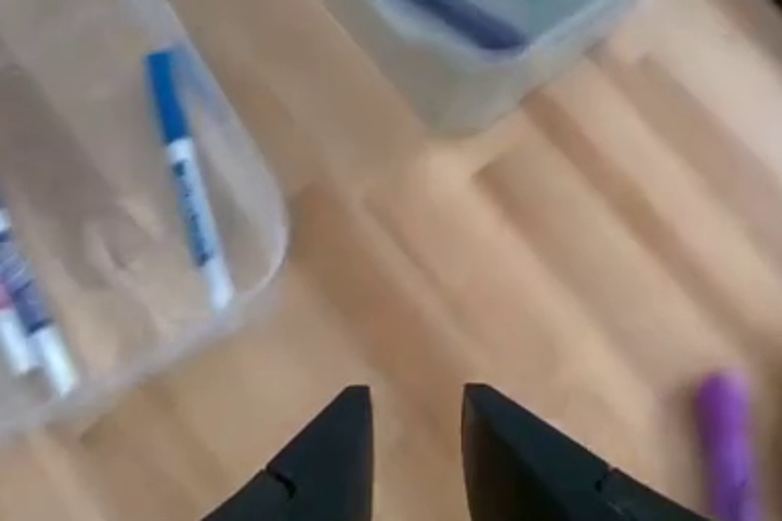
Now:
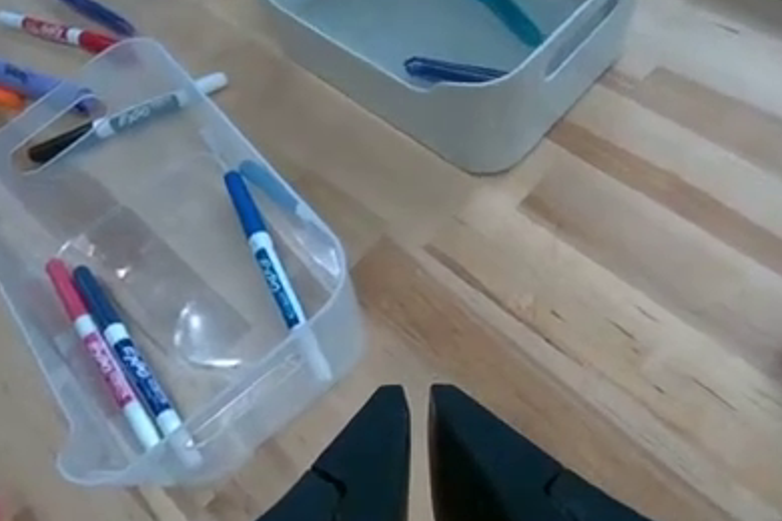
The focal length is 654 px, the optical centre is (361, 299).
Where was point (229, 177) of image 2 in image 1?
[153, 59]
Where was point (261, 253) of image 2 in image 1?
[181, 167]
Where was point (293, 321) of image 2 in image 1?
[207, 257]
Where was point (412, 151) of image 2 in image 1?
[371, 82]
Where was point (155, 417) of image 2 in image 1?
[29, 336]
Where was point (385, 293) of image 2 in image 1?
[313, 242]
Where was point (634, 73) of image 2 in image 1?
[624, 53]
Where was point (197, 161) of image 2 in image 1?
[115, 26]
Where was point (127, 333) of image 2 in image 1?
[4, 225]
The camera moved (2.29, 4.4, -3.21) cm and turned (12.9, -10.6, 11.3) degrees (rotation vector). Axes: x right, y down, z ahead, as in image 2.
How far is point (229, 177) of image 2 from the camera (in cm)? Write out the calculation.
Match in image 1: (153, 59)
Lens distortion: small
Without the rotation = (153, 59) rotated by (-12.9, 10.6, -11.3) degrees = (262, 251)
Disparity in y = 251 − 177 = 74 px
Pixels from centre = 251 − 299 = -48 px
Depth = (focal length × move down − pixels from centre × move ahead) ÷ disparity = (654 × 4.4 − (-48) × (-3.21)) ÷ 74 = (2877.6 − 154.08) ÷ 74 = 2723.52 ÷ 74 = 36.8 cm
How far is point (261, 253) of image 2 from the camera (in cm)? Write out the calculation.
Match in image 1: (181, 167)
Lens distortion: small
Without the rotation = (181, 167) rotated by (-12.9, 10.6, -11.3) degrees = (301, 342)
Disparity in y = 342 − 253 = 89 px
Pixels from centre = 342 − 299 = 43 px
Depth = (focal length × move down − pixels from centre × move ahead) ÷ disparity = (654 × 4.4 − 43 × (-3.21)) ÷ 89 = (2877.6 − (-138.03)) ÷ 89 = 3015.63 ÷ 89 = 33.9 cm
